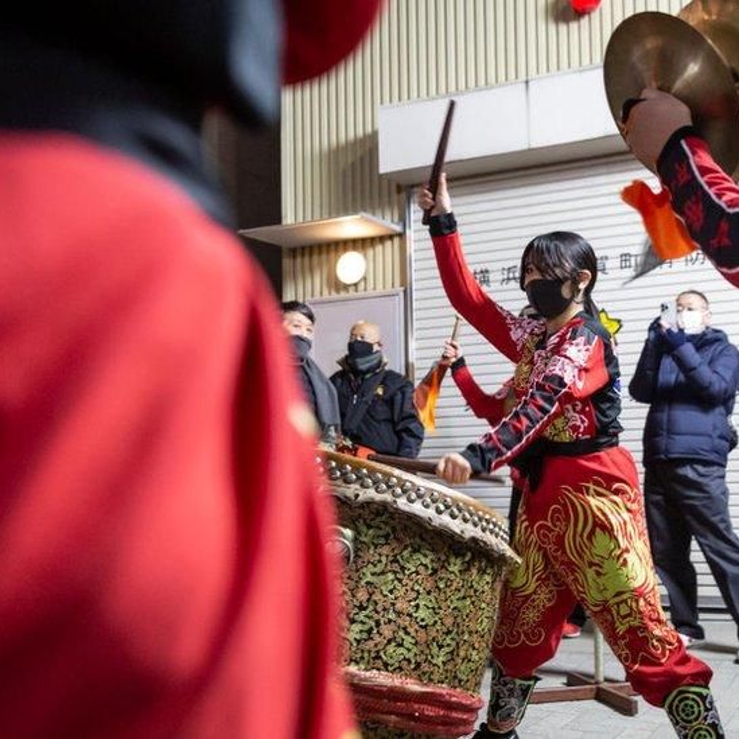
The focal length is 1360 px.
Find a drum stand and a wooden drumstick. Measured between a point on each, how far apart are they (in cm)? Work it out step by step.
Drum stand: pixel (592, 685), depth ≈ 499.5 cm
Wooden drumstick: pixel (421, 466), depth ≈ 339.1 cm
Offset in the image plane ≈ 108.9 cm
Depth offset = 499.5 − 339.1 = 160.4 cm
Total distance = √(offset in the image plane² + depth offset²) = √(108.9² + 160.4²) = 193.9 cm
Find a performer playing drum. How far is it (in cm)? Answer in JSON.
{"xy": [568, 483], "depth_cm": 385.5}
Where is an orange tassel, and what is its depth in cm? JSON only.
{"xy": [658, 221], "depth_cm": 283.1}
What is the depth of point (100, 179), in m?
1.463
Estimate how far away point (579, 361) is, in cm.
386.0
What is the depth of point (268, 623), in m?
1.476
